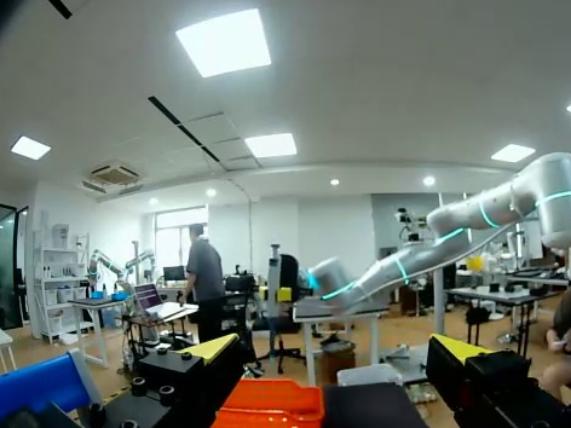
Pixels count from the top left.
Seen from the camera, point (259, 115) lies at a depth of 2.58 meters.
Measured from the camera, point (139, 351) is 2.07 meters away.
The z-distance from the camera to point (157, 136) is 2.69 meters.
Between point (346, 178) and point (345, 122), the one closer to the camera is point (345, 122).
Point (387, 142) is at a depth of 3.18 meters.
